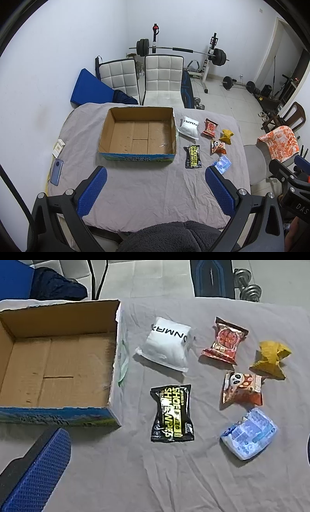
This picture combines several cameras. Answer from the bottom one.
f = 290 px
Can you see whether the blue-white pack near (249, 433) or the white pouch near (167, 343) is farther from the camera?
the white pouch
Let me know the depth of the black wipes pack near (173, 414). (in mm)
589mm
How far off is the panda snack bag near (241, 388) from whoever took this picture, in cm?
56.0cm
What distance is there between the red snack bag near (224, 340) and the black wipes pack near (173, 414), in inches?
8.1in
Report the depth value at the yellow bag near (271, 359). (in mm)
579mm
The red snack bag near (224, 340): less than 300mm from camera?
nope
